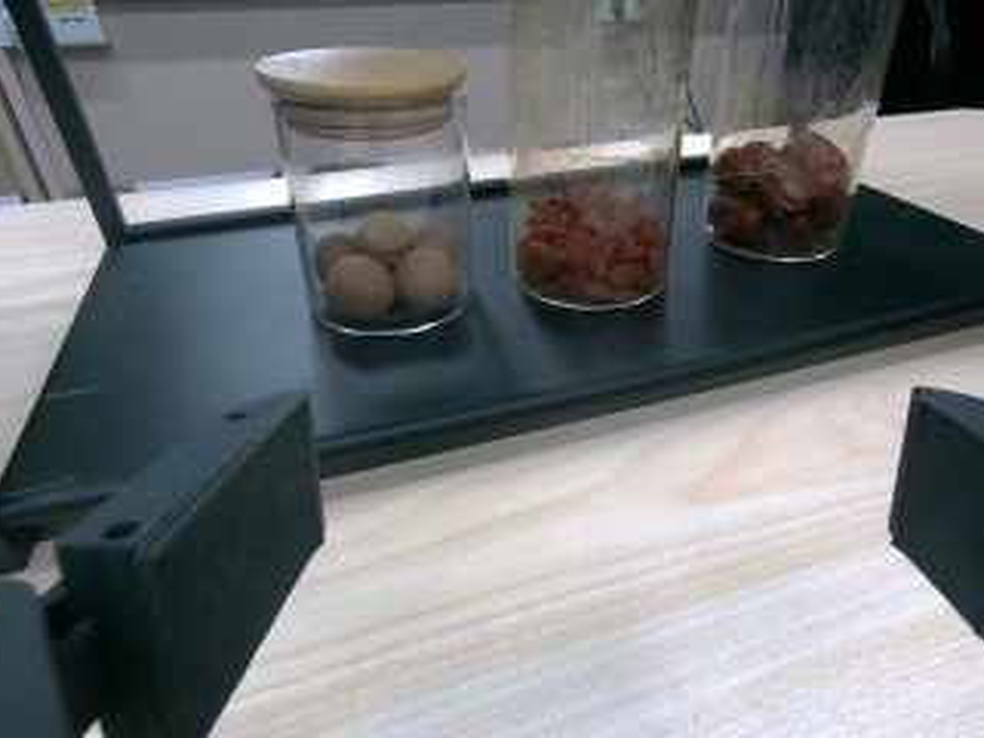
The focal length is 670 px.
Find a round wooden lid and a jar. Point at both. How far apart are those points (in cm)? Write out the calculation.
Round wooden lid: pixel (324, 78), depth ≈ 19.9 cm
Jar: pixel (364, 99), depth ≈ 19.5 cm
Gap across the image ≈ 1.5 cm
Depth gap = 19.9 − 19.5 = 0.4 cm
Total distance = √(gap across the image² + depth gap²) = √(1.5² + 0.4²) = 1.6 cm
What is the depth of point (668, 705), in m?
0.14
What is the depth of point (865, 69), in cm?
25.1
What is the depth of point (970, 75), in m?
1.30
